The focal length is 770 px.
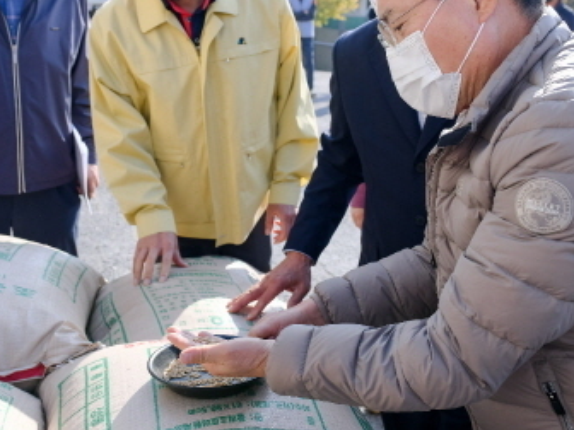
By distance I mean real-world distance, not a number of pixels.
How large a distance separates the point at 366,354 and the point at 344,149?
1142 mm

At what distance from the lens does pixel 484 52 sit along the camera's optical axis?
126 cm

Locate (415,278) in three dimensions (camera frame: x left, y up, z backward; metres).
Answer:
(-0.28, -0.14, -1.69)

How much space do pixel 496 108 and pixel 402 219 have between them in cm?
91

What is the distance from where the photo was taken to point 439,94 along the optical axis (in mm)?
1343

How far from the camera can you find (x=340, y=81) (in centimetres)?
219

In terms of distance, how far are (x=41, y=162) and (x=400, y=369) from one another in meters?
1.97

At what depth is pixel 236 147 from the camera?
2398mm

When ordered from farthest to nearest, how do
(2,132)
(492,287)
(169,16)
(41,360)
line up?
(2,132)
(169,16)
(41,360)
(492,287)

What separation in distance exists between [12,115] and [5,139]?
9 cm

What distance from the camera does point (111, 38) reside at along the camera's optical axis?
90.1 inches

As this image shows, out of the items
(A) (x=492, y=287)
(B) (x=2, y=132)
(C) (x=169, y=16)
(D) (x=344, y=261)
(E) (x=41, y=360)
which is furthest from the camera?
(D) (x=344, y=261)

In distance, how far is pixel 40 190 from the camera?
9.26 ft

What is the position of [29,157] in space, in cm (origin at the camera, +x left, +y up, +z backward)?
(94, 21, -276)

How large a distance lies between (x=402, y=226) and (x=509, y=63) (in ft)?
3.16

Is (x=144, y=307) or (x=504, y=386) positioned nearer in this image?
(x=504, y=386)

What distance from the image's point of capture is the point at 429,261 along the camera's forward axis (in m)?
1.71

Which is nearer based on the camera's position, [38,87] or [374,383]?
[374,383]

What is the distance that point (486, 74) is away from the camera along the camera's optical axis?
128 cm

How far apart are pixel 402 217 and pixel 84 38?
1.58 m

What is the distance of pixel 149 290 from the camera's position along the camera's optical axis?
87.4 inches

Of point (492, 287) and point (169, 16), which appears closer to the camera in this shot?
point (492, 287)

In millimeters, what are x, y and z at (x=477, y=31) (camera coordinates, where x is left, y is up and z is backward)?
(-307, 297, -1250)
